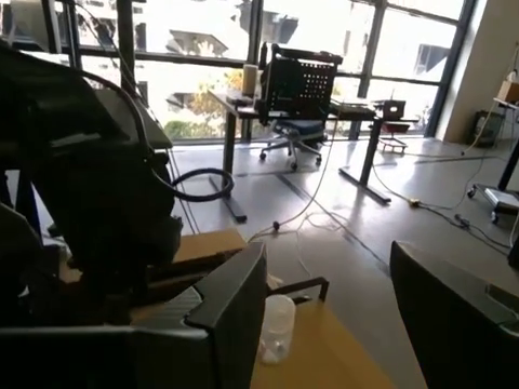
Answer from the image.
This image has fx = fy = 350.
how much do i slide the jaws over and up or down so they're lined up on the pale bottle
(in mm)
Left by 34 millimetres / down by 177 millimetres.

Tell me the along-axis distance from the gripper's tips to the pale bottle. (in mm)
Approx. 169 millimetres.

